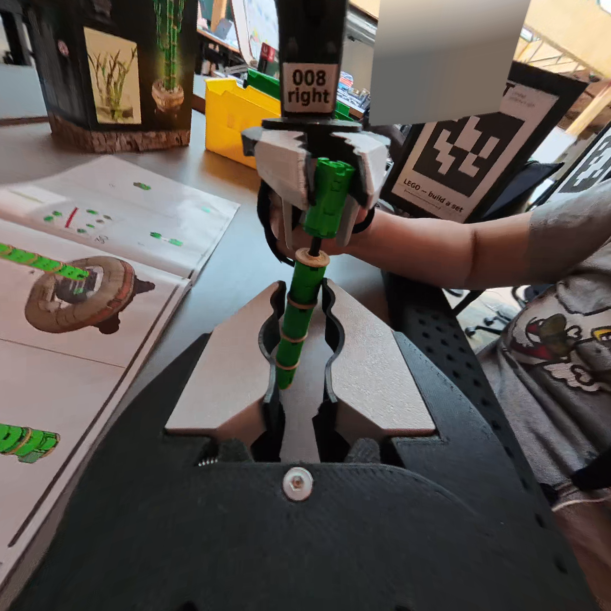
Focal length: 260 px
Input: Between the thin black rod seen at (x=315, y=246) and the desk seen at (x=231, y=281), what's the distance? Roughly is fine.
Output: 16 centimeters
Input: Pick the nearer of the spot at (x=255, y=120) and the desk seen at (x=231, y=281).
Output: the desk seen at (x=231, y=281)
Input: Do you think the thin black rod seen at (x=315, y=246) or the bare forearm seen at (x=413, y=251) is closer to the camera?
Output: the thin black rod
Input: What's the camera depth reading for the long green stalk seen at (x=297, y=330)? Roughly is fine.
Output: 15 centimeters
